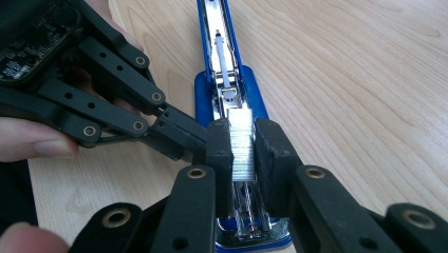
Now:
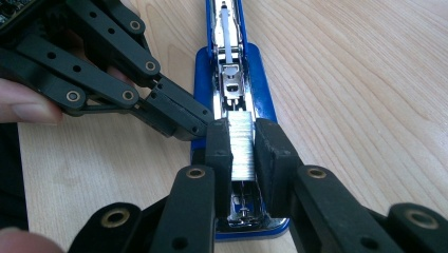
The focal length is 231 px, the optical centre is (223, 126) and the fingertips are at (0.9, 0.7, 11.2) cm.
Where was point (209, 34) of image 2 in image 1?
[207, 61]
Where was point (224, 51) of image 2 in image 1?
[221, 75]
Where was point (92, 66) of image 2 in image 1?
[104, 102]
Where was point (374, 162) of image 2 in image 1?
[368, 169]
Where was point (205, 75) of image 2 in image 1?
[205, 98]
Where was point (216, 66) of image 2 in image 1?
[214, 90]
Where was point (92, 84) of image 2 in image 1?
[105, 118]
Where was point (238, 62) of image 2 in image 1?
[235, 85]
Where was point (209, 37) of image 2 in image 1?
[207, 64]
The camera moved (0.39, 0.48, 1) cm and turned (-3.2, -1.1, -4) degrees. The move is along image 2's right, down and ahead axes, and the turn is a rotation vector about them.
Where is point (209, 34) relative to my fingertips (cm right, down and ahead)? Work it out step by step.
Same point in image 1: (207, 61)
Lens distortion: small
Without the rotation = (207, 61) rotated by (3.2, 1.1, 4) degrees = (216, 46)
Disparity in y = 46 - 34 = 12 px
Pixels from centre = 46 - 126 = -80 px
Depth = (focal length * move down - pixels from centre * move ahead) / disparity = (231 * 0.48 - (-80) * 1) / 12 = (110.88 - (-80)) / 12 = 190.88 / 12 = 15.9 cm
Right of the camera = (x - centre x) * depth / focal length = (209 - 223) * 15.9 / 231 = -1.0 cm
Down from the camera = (y - centre y) * depth / focal length = (34 - 126) * 15.9 / 231 = -6.3 cm
Offset = (right, down, depth) - fingertips = (-1.0, -6.3, 15.9) - (0.9, 0.7, 11.2) = (-1.9, -7.0, 4.7) cm
Between the fingers? no
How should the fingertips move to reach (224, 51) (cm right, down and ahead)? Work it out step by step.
Same point in image 1: (221, 75)
Lens distortion: small, but there's too little parallax to triangulate reliably
Estimated depth ~ 14.6 cm
Right of the camera = (x - centre x) * depth / focal length = (224 - 223) * 14.6 / 231 = 0.1 cm
Down from the camera = (y - centre y) * depth / focal length = (51 - 126) * 14.6 / 231 = -4.7 cm
Offset = (right, down, depth) - fingertips = (0.1, -4.7, 14.6) - (0.9, 0.7, 11.2) = (-0.8, -5.4, 3.4) cm
Between the fingers? no
